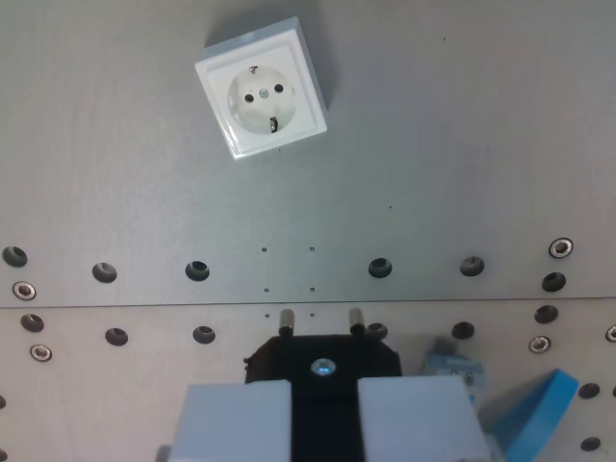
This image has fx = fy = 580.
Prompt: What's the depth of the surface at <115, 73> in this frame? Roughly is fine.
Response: 369 mm

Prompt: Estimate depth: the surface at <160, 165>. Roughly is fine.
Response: 400 mm

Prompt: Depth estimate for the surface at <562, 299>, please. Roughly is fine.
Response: 462 mm

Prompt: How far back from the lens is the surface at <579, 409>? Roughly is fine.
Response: 517 mm

